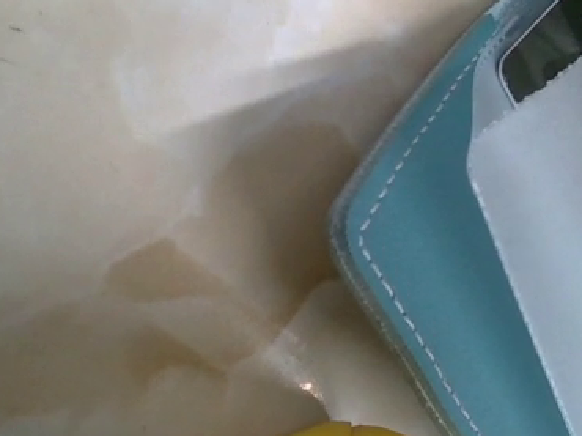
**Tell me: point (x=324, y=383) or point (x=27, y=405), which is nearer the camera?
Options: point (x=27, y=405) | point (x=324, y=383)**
point (x=27, y=405)

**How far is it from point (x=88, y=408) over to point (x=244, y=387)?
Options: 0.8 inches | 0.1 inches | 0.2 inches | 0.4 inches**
0.8 inches

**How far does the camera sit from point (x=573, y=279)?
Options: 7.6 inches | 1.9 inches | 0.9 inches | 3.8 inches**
3.8 inches

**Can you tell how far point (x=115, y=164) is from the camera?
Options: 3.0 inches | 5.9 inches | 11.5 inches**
3.0 inches

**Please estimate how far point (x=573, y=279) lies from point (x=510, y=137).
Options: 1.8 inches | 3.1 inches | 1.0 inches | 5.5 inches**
1.0 inches

